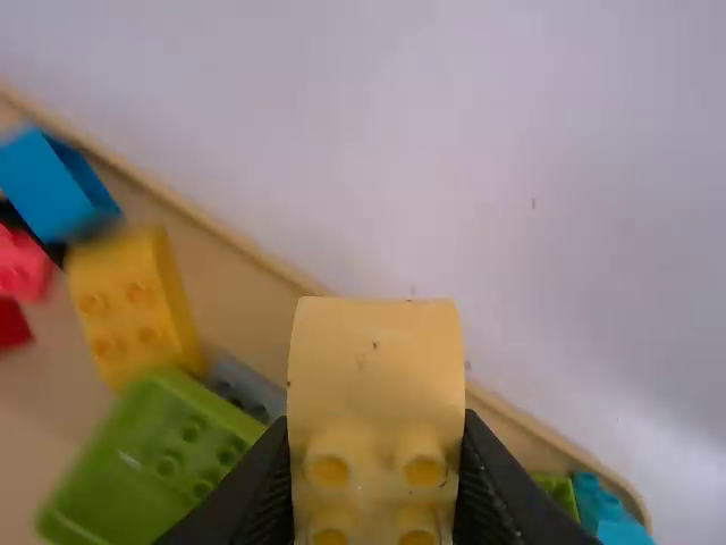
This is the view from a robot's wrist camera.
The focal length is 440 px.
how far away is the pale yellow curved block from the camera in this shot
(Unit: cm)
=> 8.0
